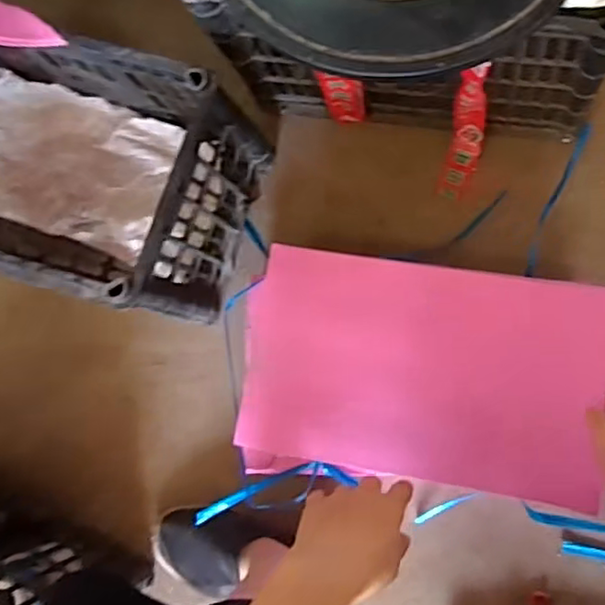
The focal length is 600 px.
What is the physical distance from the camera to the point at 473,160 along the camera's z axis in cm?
77.2

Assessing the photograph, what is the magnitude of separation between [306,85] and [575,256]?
42.1 centimetres

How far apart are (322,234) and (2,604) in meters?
0.53

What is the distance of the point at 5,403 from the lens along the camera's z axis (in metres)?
0.92

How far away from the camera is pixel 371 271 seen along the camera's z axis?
28.24 inches

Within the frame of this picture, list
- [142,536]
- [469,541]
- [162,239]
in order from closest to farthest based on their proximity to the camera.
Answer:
[162,239]
[469,541]
[142,536]

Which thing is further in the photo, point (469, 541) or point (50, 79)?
point (50, 79)

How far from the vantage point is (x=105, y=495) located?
85.5 cm

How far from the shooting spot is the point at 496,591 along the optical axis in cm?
70.5

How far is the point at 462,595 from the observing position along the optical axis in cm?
71.9

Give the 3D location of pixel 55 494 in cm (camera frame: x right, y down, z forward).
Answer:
(-30.1, 24.2, 87.2)

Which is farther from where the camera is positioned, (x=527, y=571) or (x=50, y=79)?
(x=50, y=79)

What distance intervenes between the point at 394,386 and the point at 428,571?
244 millimetres

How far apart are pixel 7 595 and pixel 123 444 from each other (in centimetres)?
19.7

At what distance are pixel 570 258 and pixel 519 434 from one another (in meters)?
0.25

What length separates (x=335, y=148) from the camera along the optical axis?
0.80 metres

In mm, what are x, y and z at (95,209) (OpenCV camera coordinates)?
(-263, -128, 867)

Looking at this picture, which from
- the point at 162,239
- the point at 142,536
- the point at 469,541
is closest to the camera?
the point at 162,239

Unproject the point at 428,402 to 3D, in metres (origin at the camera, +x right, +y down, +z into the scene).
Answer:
(0.152, 0.115, 0.690)

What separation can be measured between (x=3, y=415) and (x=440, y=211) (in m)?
0.65

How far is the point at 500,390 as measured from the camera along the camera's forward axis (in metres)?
0.66

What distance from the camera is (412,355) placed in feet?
2.31
